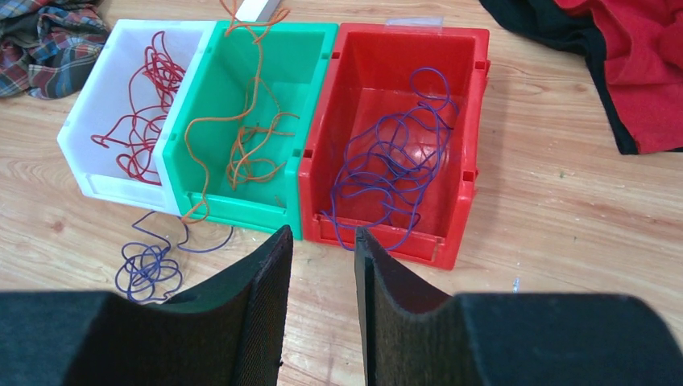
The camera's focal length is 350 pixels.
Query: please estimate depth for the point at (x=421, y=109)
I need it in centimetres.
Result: Approx. 33.3cm
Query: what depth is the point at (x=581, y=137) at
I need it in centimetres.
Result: Approx. 29.7cm
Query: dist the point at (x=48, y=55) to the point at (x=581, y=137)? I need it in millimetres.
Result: Approx. 629mm
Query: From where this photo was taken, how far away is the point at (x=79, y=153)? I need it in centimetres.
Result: Approx. 32.9cm
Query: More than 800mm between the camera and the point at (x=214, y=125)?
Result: No
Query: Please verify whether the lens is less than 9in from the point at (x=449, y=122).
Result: No
